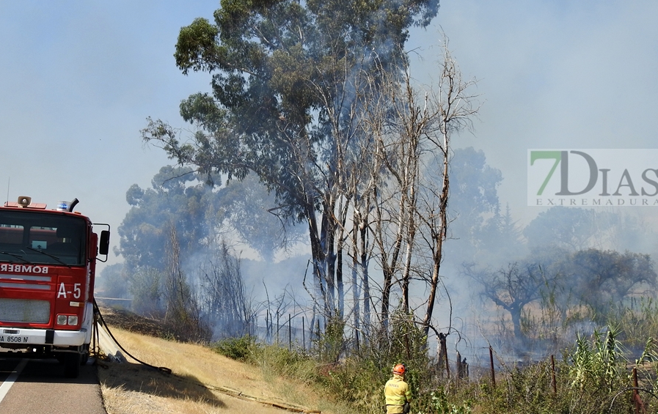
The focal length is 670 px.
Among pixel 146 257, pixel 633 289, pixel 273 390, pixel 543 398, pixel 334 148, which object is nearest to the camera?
pixel 543 398

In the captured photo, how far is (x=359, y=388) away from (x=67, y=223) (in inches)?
326

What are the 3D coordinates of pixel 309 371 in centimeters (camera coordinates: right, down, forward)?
(-53, 439, 1781)

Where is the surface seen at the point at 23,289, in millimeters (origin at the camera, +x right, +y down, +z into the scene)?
(-4468, 1200, 9603)

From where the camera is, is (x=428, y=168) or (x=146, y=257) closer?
(x=428, y=168)

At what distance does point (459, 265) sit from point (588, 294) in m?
9.81

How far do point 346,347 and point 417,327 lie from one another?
3.70 meters

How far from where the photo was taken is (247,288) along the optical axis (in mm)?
31790

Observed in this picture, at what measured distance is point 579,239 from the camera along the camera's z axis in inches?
1458

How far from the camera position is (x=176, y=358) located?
16920 millimetres

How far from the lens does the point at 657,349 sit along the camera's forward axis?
19623mm

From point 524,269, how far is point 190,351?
53.9 feet

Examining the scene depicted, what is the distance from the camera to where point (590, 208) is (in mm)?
36977

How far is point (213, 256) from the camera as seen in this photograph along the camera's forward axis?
1497 inches

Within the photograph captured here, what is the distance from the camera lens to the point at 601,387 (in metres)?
11.9

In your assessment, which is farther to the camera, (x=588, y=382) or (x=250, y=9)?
(x=250, y=9)

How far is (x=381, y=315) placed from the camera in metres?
17.1

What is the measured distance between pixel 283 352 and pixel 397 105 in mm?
7915

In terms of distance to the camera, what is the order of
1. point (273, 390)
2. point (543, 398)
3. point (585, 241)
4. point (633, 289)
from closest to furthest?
point (543, 398)
point (273, 390)
point (633, 289)
point (585, 241)

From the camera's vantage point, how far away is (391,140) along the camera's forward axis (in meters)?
18.8

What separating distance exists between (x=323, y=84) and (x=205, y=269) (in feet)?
33.5

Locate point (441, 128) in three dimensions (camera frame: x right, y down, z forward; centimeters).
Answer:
(269, -189, 1612)
